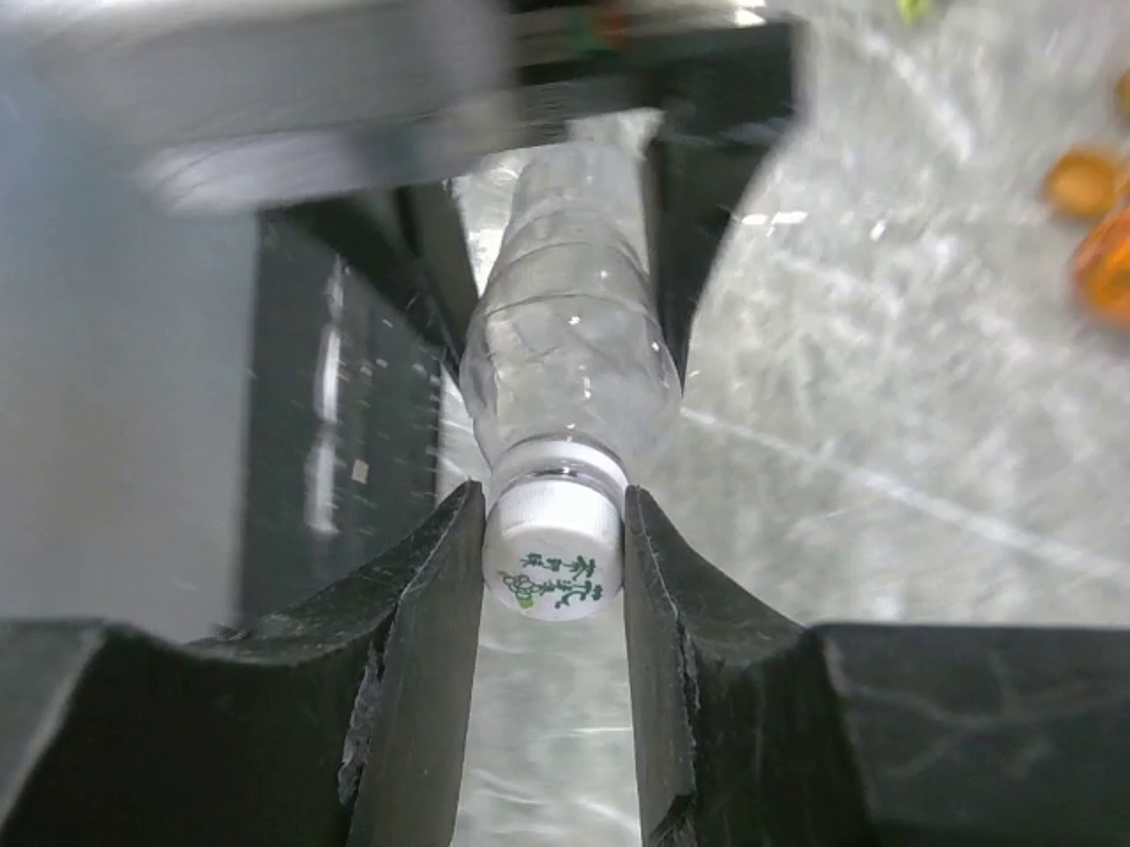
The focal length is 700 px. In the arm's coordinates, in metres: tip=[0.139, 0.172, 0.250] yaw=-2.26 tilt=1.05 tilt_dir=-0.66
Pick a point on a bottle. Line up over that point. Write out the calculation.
Bottle: pixel (571, 389)
Spot straight below the gripper: (553, 505)
Gap right in the image ≈ 0.003 m
Gap up in the image ≈ 0.027 m
Image right, in the arm's axes = (cos(yaw), sin(yaw)) = (cos(-2.26), sin(-2.26)) = (-0.636, -0.772)
Image up, in the arm's axes = (-sin(yaw), cos(yaw)) = (0.772, -0.636)
Move = gap right × image right + gap up × image up = 0.003 × (-0.636, -0.772) + 0.027 × (0.772, -0.636) = (0.019, -0.019) m
Target = tip + move = (0.139, 0.172) + (0.019, -0.019) = (0.158, 0.153) m
Distance to move = √(0.019² + (-0.019)²) = 0.027 m
Lined up before the move (within 0.02 m)? 0.027 ≥ 0.02, so no
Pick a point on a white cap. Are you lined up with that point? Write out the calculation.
White cap: pixel (551, 542)
Spot straight below the gripper: (553, 505)
Gap right in the image ≈ 0.001 m
Gap up in the image ≈ -0.008 m
Image right, in the arm's axes = (cos(yaw), sin(yaw)) = (cos(-2.26), sin(-2.26)) = (-0.636, -0.772)
Image up, in the arm's axes = (-sin(yaw), cos(yaw)) = (0.772, -0.636)
Move = gap right × image right + gap up × image up = 0.001 × (-0.636, -0.772) + (-0.008) × (0.772, -0.636) = (-0.007, 0.004) m
Target = tip + move = (0.139, 0.172) + (-0.007, 0.004) = (0.132, 0.176) m
Distance to move = √((-0.007)² + 0.004²) = 0.008 m
Lined up (within 0.02 m)? 0.008 < 0.02, so yes
